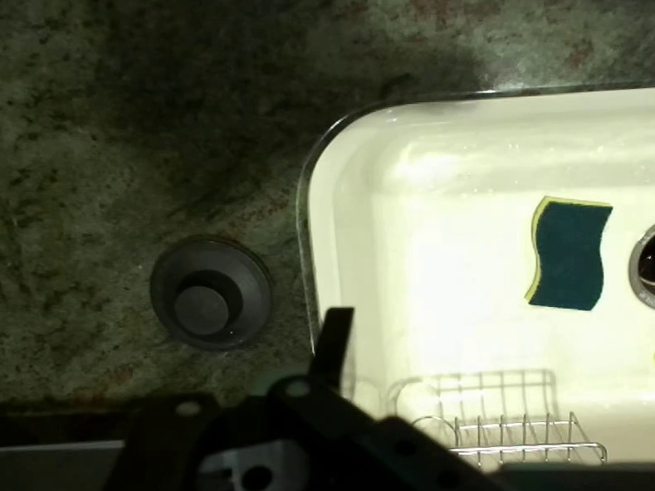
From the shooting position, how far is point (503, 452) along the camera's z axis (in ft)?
2.163

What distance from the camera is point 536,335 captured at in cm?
65.6

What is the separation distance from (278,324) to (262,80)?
6.61 inches

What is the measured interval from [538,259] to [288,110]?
1.157 ft

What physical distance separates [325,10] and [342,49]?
24mm

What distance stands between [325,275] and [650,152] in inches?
14.15

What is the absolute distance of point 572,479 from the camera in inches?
3.47

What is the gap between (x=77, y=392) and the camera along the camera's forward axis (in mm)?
480

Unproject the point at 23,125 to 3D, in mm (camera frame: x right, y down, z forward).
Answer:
(-192, -76, 420)

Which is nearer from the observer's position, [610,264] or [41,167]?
[41,167]

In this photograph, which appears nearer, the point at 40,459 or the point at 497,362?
the point at 40,459

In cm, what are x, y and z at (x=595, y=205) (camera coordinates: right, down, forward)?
(27.5, -4.2, 60.0)

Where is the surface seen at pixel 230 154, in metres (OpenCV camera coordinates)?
(-0.062, -0.059, 0.409)

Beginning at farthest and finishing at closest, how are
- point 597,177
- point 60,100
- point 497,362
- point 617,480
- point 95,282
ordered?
point 497,362, point 597,177, point 95,282, point 60,100, point 617,480

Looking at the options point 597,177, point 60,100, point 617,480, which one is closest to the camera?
point 617,480

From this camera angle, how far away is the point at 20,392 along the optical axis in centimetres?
48.7

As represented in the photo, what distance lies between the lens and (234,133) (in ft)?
1.326

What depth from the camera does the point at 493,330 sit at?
65.7 centimetres

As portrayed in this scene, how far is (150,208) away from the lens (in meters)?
0.427

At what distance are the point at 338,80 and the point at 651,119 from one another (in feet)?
1.154

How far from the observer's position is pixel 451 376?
2.222ft

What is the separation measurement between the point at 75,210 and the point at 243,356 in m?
0.151

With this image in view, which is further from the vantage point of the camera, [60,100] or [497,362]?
[497,362]
